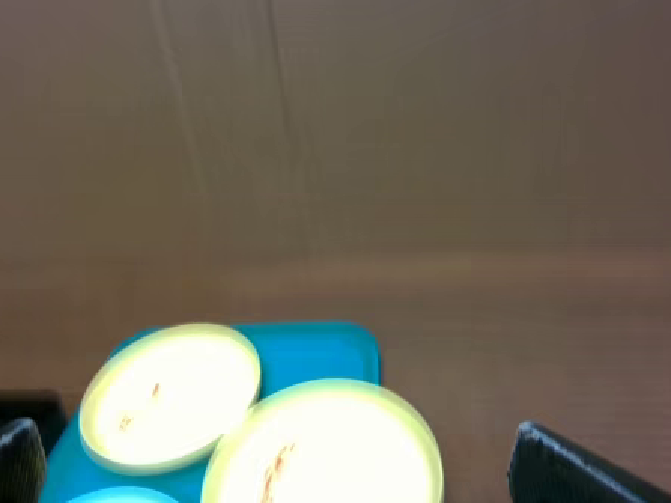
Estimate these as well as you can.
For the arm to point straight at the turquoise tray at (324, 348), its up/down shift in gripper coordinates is 8.9 inches down.
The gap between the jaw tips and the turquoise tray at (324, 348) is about 17.2 inches.
